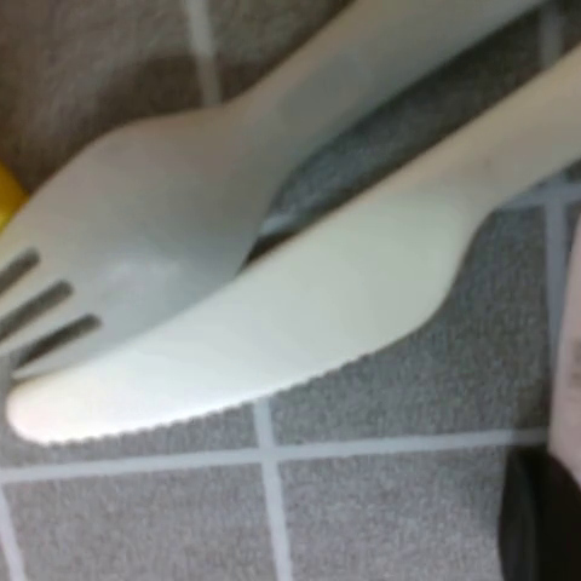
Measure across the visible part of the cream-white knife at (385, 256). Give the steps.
Physical span ≈ 2.0 cm
Opposite edges: (352, 202), (424, 320)
Span in pixels = √((424 - 352)² + (320 - 202)²) = 138 px
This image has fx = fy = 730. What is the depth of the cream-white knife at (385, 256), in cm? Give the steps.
Distance from the camera = focal length × physical span / span in pixels = 730 × 2.0 / 138 = 10.6 cm
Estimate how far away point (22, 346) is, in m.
0.11
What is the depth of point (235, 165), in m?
0.10
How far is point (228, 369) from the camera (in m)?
0.11
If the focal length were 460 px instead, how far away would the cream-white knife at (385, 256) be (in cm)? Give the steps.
Distance from the camera = focal length × physical span / span in pixels = 460 × 2.0 / 138 = 6.7 cm
